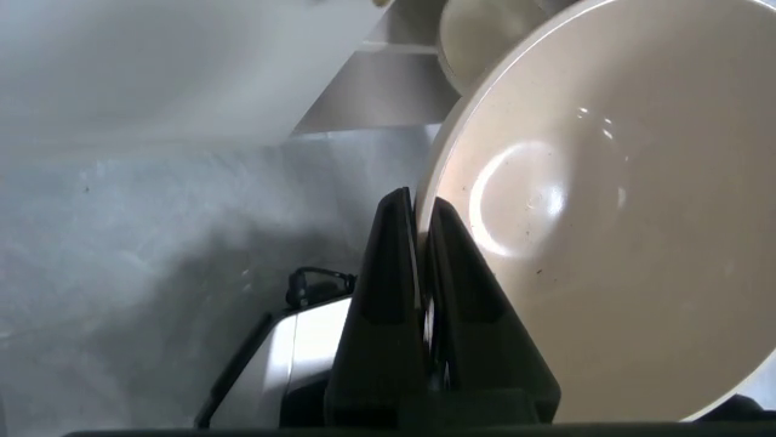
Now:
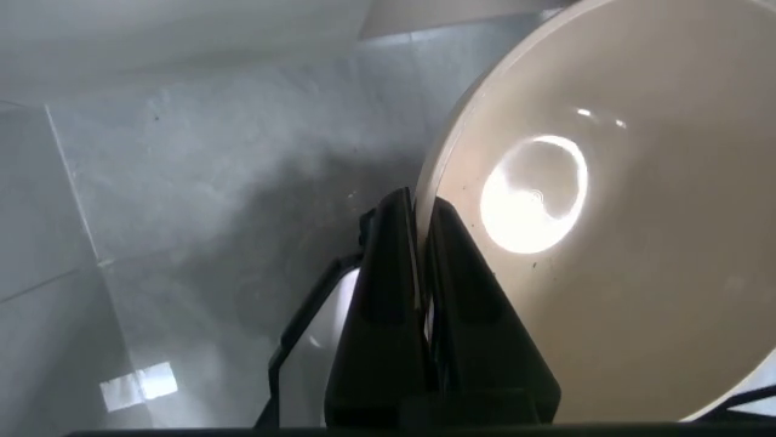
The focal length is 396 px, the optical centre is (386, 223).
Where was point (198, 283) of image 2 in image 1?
[110, 354]
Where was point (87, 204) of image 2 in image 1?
out of view
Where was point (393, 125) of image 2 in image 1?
[311, 204]
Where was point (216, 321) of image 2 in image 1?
[125, 394]
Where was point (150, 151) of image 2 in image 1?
[76, 220]
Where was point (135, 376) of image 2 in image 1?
out of view
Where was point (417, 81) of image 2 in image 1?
[331, 169]
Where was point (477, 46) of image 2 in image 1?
[378, 145]
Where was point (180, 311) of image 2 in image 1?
[84, 386]
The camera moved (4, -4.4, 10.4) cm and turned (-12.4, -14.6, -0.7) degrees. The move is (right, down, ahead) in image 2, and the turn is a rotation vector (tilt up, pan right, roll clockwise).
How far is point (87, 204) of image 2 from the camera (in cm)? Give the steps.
In image 1: out of view, so can't triangulate
Depth by eye ≈ 58.8 cm
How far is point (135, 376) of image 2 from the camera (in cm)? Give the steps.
In image 1: out of view, so can't triangulate
Depth by eye ≈ 66.1 cm
